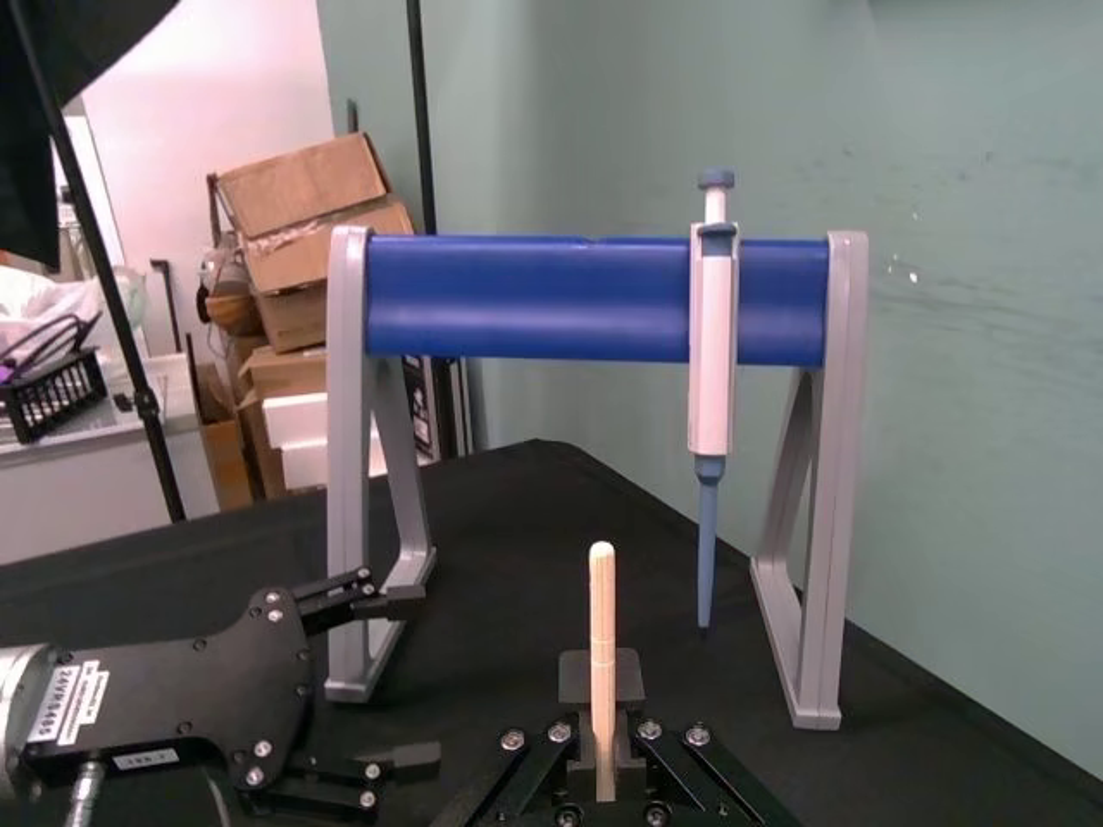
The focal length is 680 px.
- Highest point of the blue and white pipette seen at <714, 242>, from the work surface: 29.6 centimetres
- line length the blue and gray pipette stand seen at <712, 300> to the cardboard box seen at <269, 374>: 143.1 centimetres
